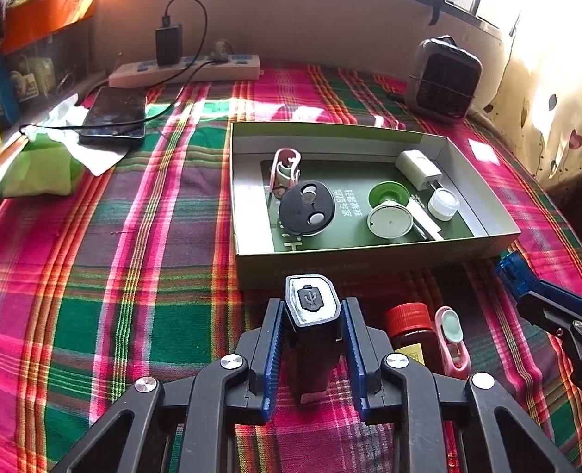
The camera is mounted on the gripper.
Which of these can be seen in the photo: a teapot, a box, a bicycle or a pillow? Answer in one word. Box
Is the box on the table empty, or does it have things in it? It has things in it
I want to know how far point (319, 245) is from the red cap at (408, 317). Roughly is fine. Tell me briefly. About 82mm.
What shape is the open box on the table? The box is rectangular.
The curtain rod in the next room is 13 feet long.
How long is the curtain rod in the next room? 13 feet
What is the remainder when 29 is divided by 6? The remainder is 5
